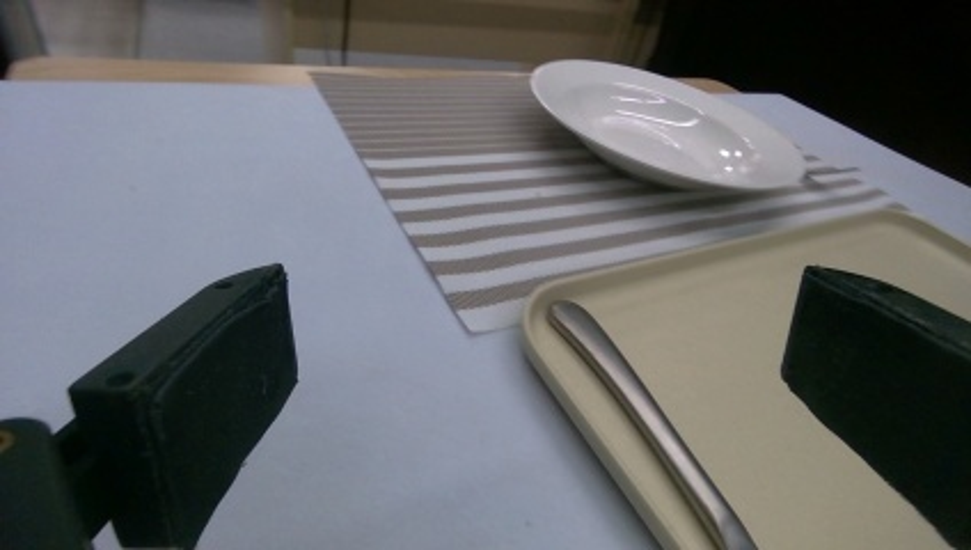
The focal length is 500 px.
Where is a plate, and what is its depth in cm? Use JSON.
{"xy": [662, 131], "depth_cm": 43.2}
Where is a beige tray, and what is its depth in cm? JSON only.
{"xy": [692, 308], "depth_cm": 25.3}
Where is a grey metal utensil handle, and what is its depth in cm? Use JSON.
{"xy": [575, 324], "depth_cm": 21.5}
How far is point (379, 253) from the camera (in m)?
0.24
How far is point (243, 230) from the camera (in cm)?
23.3
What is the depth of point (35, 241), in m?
0.20
